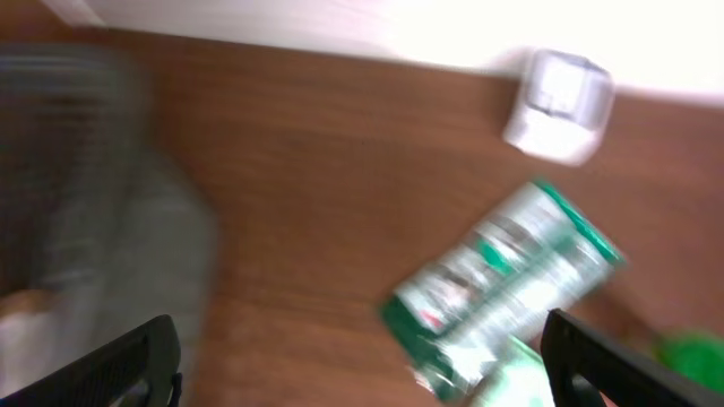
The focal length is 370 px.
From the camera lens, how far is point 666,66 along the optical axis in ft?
1.775

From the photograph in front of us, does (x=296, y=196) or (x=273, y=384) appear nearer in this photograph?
(x=273, y=384)

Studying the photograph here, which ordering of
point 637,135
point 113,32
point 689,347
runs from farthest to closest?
1. point 113,32
2. point 637,135
3. point 689,347

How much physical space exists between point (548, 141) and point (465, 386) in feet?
1.103

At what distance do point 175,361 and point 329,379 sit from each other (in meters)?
0.383

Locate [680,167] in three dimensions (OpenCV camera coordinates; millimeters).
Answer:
(444, -51, 508)

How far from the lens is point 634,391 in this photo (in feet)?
0.212

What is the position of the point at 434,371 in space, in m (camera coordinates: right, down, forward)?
(0.085, 0.198, 0.433)

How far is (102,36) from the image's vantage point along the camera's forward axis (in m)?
0.617

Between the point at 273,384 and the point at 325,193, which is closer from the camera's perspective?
the point at 273,384

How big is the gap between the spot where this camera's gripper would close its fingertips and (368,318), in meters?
0.379

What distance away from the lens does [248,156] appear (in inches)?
21.06

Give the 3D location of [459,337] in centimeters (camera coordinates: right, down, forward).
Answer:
(11.6, 16.0, 43.9)

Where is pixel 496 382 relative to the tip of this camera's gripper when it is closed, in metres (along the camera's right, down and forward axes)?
(0.150, 0.167, 0.314)

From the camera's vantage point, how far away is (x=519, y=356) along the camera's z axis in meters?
0.421

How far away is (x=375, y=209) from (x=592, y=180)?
0.305 meters

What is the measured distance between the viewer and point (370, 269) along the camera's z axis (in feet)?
1.568

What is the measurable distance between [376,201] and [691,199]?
1.406 ft

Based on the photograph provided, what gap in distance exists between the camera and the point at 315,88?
568 millimetres

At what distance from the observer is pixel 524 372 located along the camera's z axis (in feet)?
1.337

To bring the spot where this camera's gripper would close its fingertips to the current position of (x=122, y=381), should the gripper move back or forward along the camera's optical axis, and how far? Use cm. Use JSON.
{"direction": "back", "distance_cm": 2.2}

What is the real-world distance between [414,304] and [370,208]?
0.139m

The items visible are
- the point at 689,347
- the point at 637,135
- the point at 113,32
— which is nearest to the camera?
the point at 689,347

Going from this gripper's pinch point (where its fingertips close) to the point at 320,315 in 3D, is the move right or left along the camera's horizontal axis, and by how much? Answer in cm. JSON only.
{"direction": "left", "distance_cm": 5.2}

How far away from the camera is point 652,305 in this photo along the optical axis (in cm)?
45.2

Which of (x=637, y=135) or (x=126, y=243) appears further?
(x=637, y=135)

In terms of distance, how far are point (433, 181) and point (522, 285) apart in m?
0.176
